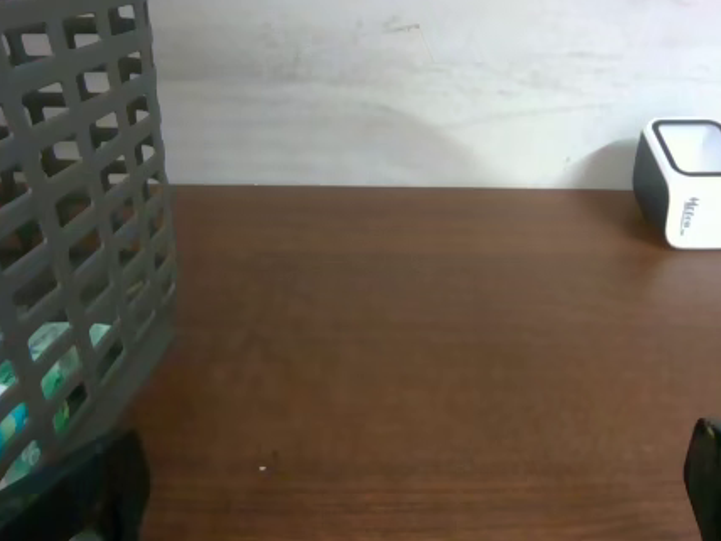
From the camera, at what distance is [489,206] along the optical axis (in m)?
0.565

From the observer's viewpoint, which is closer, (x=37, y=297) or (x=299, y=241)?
(x=37, y=297)

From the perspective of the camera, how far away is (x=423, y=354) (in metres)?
0.374

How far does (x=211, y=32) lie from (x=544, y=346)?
453 mm

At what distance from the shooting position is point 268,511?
281 mm

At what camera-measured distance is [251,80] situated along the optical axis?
23.27 inches

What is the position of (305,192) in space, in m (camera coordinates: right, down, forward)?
(-0.059, -0.086, 0.617)

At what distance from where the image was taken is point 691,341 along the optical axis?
0.364 meters

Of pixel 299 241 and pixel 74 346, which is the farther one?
pixel 299 241

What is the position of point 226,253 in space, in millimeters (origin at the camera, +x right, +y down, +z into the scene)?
(-119, -15, 508)

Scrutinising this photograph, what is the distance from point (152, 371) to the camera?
14.49 inches

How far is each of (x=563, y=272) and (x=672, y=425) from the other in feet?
0.567

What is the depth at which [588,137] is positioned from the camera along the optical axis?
570 mm

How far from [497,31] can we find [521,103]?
7.8 cm

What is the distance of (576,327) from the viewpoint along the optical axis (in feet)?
1.264

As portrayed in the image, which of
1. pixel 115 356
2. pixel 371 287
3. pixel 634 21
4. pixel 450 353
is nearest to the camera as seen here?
pixel 115 356

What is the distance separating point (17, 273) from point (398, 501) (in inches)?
7.83

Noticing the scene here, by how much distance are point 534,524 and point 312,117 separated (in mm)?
470

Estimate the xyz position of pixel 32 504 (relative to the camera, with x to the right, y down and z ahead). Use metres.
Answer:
(-0.041, 0.029, 0.074)

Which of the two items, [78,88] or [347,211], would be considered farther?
[347,211]

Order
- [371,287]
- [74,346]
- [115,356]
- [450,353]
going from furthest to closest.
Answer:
1. [371,287]
2. [450,353]
3. [115,356]
4. [74,346]

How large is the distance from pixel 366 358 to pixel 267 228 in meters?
0.221

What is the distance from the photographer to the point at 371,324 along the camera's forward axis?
40.6 cm
